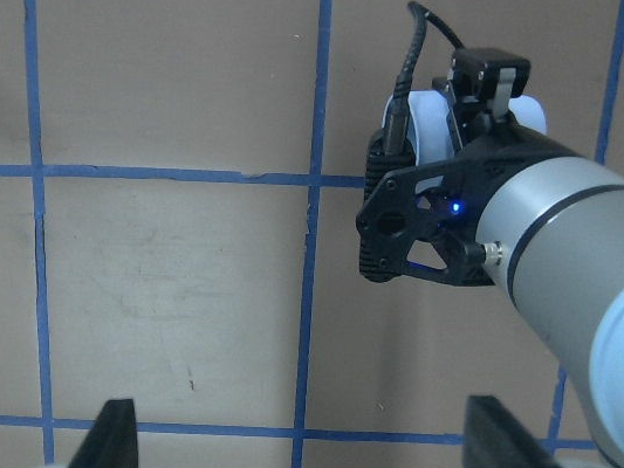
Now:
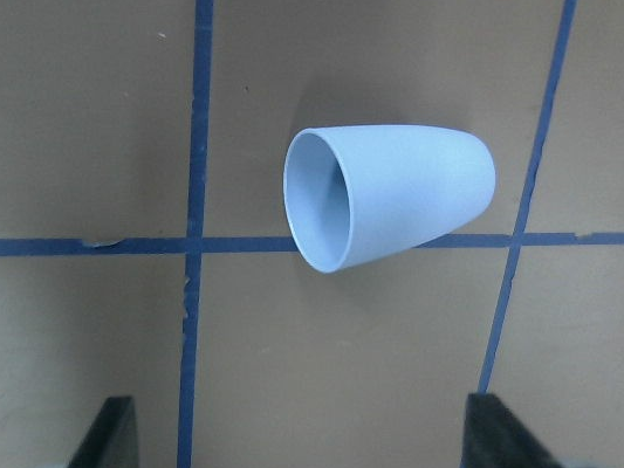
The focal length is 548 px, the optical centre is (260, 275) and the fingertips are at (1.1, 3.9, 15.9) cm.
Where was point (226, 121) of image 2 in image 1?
[338, 92]
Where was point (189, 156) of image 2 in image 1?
[312, 116]
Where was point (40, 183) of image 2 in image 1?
[218, 134]
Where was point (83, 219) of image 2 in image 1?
[243, 158]
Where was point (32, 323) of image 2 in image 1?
[206, 227]
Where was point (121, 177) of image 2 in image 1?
[267, 130]
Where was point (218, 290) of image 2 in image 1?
[331, 215]
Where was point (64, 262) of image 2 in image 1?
[229, 187]
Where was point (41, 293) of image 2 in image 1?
[214, 207]
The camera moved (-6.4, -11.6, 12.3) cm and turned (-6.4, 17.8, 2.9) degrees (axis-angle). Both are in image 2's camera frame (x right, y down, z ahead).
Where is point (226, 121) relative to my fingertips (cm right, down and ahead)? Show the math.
In image 1: (338, 92)
Lens distortion: small
Corrected for the turn = (338, 92) rotated by (6.4, -17.8, -2.9) degrees = (154, 20)
Disparity in y = 20 - 121 = -101 px
Pixels from centre = 20 - 275 = -255 px
Depth = (focal length * move down - pixels from centre * move ahead) / disparity = (548 * (-11.6) - (-255) * 12.3) / (-101) = (-6356.8 - (-3136.5)) / (-101) = -3220.3 / (-101) = 31.9 cm
Right of the camera = (x - centre x) * depth / focal length = (226 - 260) * 31.9 / 548 = -2.0 cm
Down from the camera = (y - centre y) * depth / focal length = (121 - 275) * 31.9 / 548 = -9.0 cm
Offset = (right, down, depth) - fingertips = (-2.0, -9.0, 31.9) - (1.1, 3.9, 15.9) = (-3.1, -12.9, 16.0) cm
Between the fingers? no
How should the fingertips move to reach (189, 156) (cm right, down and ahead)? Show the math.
In image 1: (312, 116)
Lens distortion: small
Corrected for the turn = (312, 116) rotated by (6.4, -17.8, -2.9) degrees = (128, 44)
Disparity in y = 44 - 156 = -112 px
Pixels from centre = 44 - 275 = -231 px
Depth = (focal length * move down - pixels from centre * move ahead) / disparity = (548 * (-11.6) - (-231) * 12.3) / (-112) = (-6356.8 - (-2841.3)) / (-112) = -3515.5 / (-112) = 31.4 cm
Right of the camera = (x - centre x) * depth / focal length = (189 - 260) * 31.4 / 548 = -4.1 cm
Down from the camera = (y - centre y) * depth / focal length = (156 - 275) * 31.4 / 548 = -6.8 cm
Offset = (right, down, depth) - fingertips = (-4.1, -6.8, 31.4) - (1.1, 3.9, 15.9) = (-5.2, -10.7, 15.5) cm
Between the fingers? no
